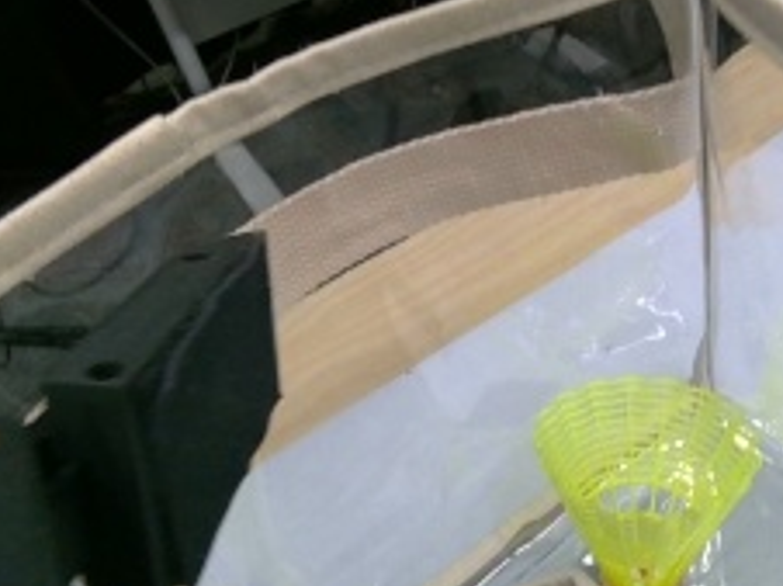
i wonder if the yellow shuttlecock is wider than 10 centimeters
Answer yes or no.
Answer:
no
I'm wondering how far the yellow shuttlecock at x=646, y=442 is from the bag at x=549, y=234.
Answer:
Straight line: 17.2 centimeters.
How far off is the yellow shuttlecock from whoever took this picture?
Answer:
23.6 centimeters, roughly.
